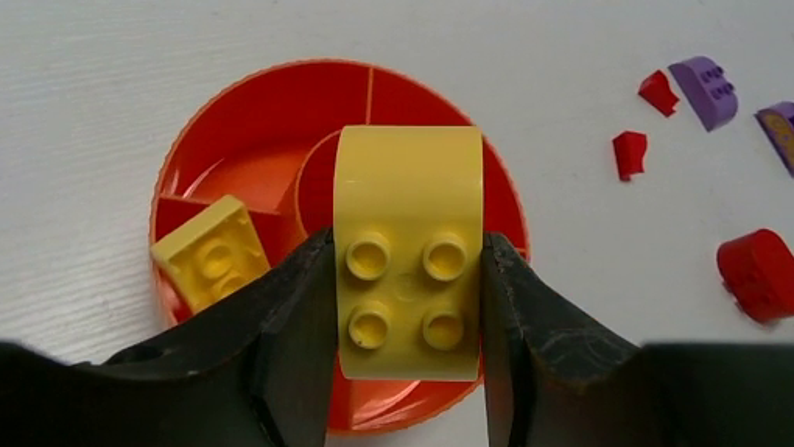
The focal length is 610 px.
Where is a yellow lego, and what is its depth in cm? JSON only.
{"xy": [408, 183], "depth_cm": 13.1}
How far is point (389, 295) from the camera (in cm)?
13.6
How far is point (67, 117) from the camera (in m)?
0.298
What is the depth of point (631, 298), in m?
0.395
